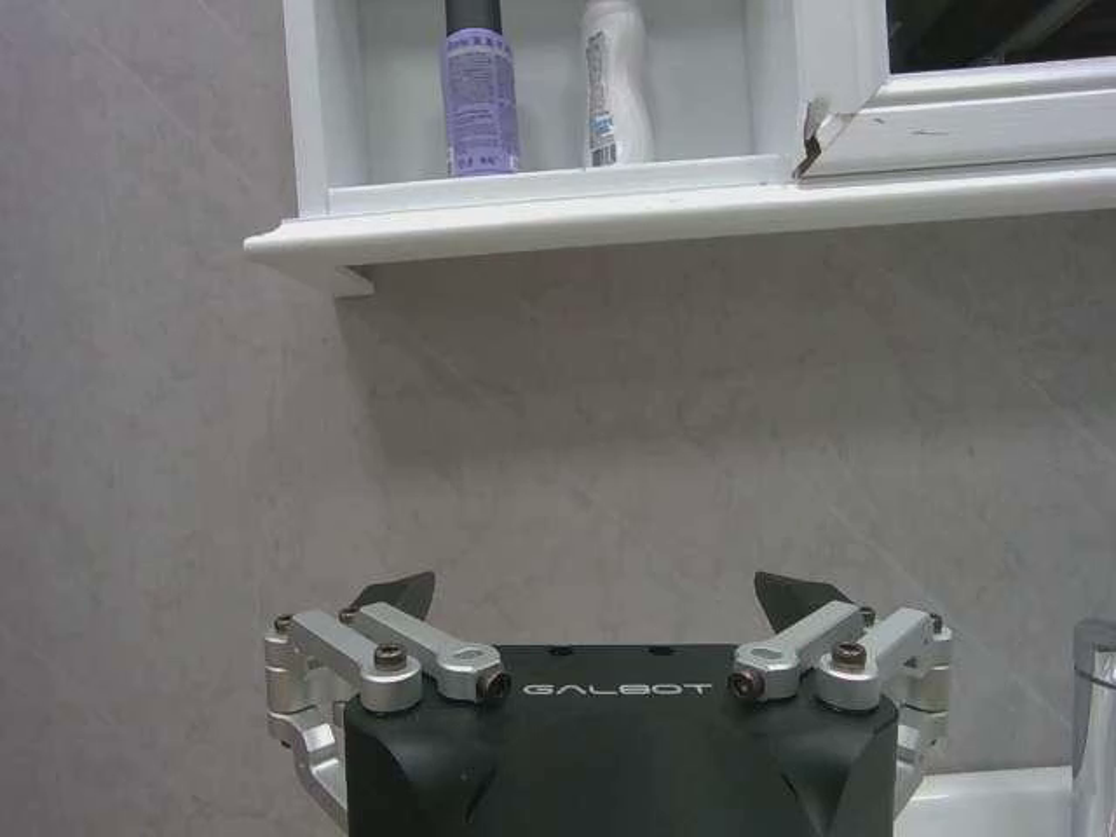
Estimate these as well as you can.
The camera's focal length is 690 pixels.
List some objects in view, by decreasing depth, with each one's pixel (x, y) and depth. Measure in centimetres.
1. white bottle: [614, 35]; 42.5 cm
2. white wall cabinet: [771, 115]; 41.6 cm
3. purple bottle: [478, 75]; 40.1 cm

